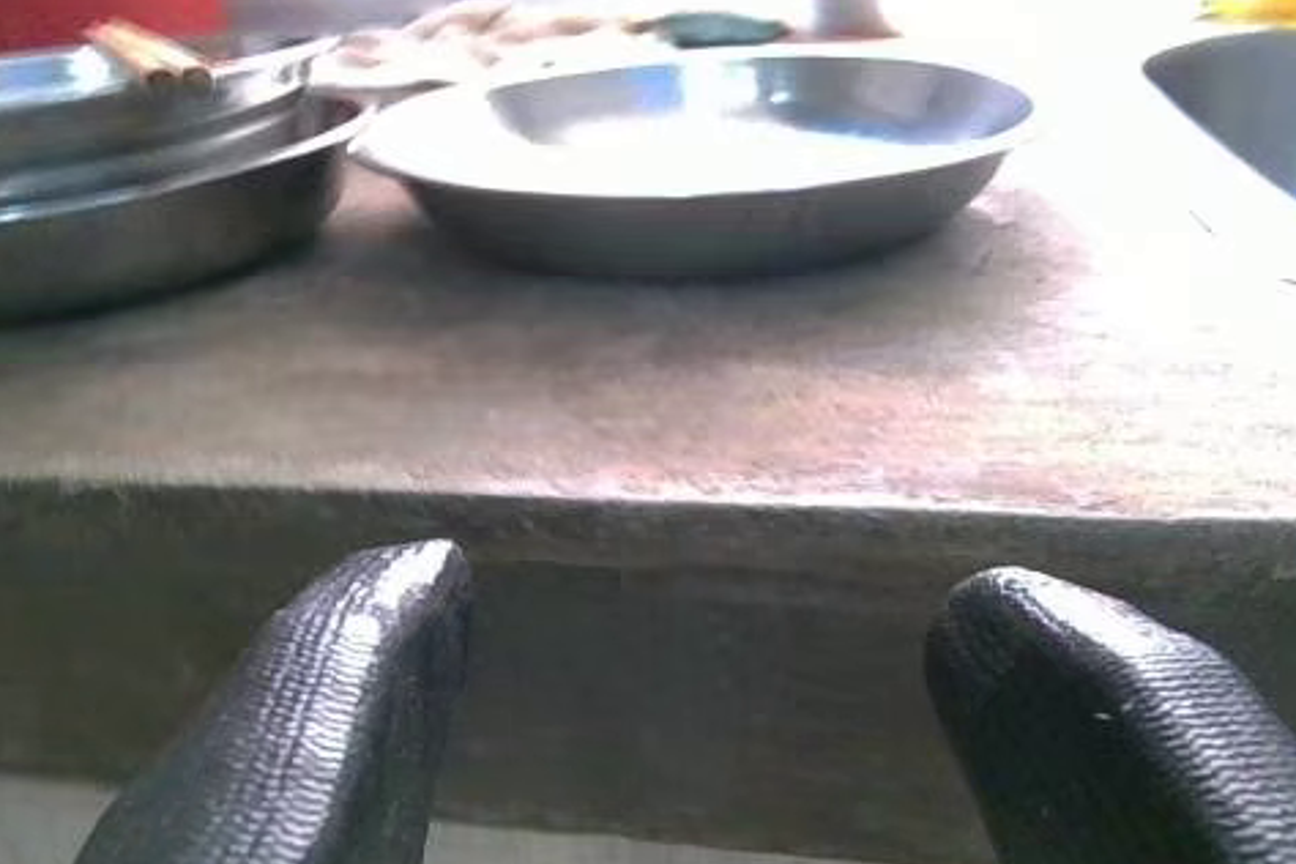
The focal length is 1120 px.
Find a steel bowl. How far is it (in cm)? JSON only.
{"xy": [616, 151], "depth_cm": 36.5}
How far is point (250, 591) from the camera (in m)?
0.20
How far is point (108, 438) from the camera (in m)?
0.21
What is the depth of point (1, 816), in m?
0.29
